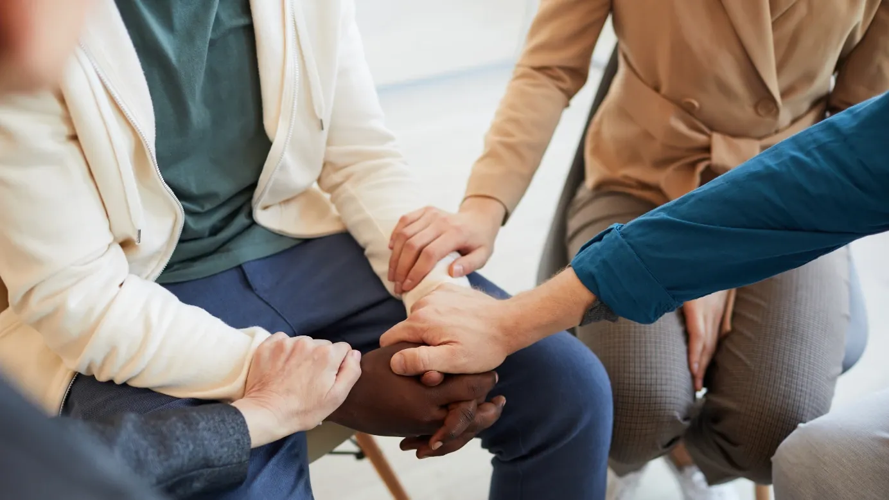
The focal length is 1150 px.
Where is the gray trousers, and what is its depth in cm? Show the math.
Location: (740, 366)
Endpoints: (578, 333), (834, 382)
Size in the image = √((834 − 578)² + (382 − 333)²) = 261 px
Physical size ≈ 30.0 cm
Distance = focal length × physical size ÷ size in the image = 1150 × 30.0 ÷ 261 = 132.2 cm
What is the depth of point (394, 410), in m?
1.146
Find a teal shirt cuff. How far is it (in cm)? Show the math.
Location: (622, 277)
Endpoints: (586, 244), (661, 316)
Size in the image = √((661 − 586)² + (316 − 244)²) = 104 px
Physical size ≈ 10.3 cm
Distance = focal length × physical size ÷ size in the image = 1150 × 10.3 ÷ 104 = 113.9 cm
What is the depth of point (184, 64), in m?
1.160
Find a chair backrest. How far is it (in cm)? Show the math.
Location: (571, 187)
Endpoints: (542, 281), (615, 46)
Size in the image = √((615 − 542)² + (281 − 46)²) = 246 px
Physical size ≈ 32.0 cm
Distance = focal length × physical size ÷ size in the image = 1150 × 32.0 ÷ 246 = 149.6 cm
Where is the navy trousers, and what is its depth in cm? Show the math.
Location: (359, 314)
Endpoints: (79, 376), (608, 425)
Size in the image = √((608 − 79)² + (425 − 376)²) = 531 px
Physical size ≈ 56.9 cm
Distance = focal length × physical size ÷ size in the image = 1150 × 56.9 ÷ 531 = 123.2 cm
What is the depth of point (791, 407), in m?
1.292
